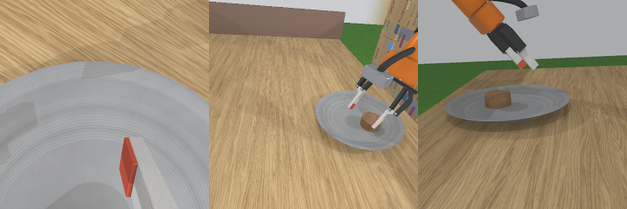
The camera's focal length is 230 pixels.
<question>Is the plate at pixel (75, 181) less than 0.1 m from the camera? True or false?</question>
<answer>false</answer>
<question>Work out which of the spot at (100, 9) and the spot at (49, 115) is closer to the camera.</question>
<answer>the spot at (49, 115)</answer>
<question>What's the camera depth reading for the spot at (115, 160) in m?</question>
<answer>0.181 m</answer>
